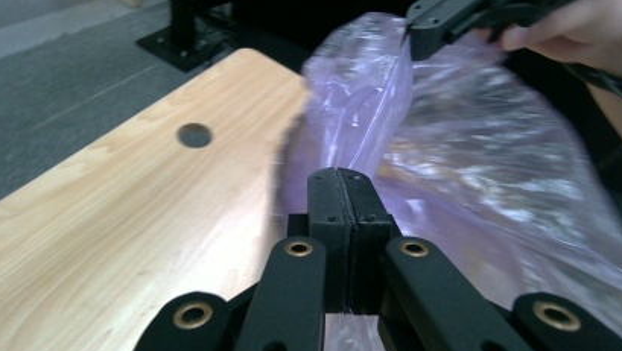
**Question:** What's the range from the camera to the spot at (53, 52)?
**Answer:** 135.8 cm

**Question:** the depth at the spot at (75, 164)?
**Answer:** 39.8 cm

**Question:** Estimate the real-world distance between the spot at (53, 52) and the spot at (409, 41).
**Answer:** 169.7 cm

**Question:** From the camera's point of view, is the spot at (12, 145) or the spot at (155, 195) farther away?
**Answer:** the spot at (12, 145)

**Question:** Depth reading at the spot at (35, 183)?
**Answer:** 37.1 cm

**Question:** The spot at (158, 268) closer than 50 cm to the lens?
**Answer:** yes

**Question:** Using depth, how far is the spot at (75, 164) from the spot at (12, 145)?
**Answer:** 97.0 cm

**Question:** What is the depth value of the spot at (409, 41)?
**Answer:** 16.8 cm

